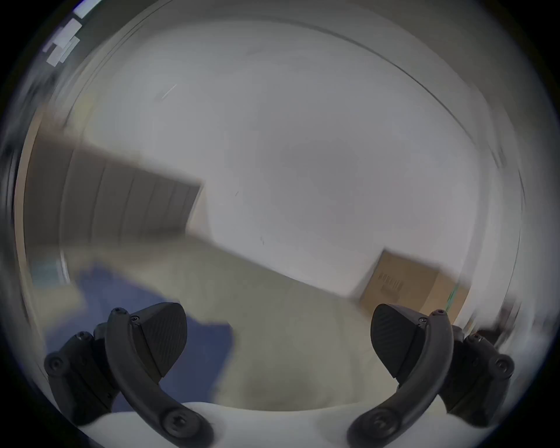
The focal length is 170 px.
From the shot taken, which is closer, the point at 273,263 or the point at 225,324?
the point at 225,324

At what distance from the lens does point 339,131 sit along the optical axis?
114.4 centimetres

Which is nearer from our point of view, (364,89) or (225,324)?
(225,324)

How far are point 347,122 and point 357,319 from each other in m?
1.432

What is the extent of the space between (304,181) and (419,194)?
3.600 ft

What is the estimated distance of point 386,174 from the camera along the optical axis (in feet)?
3.783

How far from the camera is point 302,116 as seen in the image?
1.138 m

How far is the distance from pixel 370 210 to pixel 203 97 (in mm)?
1751

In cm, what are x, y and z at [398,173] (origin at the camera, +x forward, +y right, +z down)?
(114.7, 101.4, -43.9)

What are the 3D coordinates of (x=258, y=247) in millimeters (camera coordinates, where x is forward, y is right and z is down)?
(1185, -158, 162)

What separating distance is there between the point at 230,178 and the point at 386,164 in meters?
1.272

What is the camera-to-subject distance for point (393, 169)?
1.147 m

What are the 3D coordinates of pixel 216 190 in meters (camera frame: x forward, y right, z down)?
(1.168, -0.478, -0.254)

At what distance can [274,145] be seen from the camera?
1154mm

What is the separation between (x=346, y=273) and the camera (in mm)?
1193

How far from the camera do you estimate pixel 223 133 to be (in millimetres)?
1141

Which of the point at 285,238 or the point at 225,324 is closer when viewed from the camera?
the point at 225,324

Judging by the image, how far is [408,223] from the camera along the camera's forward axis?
1170 millimetres

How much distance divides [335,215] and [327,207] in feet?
0.284

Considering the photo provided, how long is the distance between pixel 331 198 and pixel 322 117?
26.77 inches

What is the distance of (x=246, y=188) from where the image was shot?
1.170m
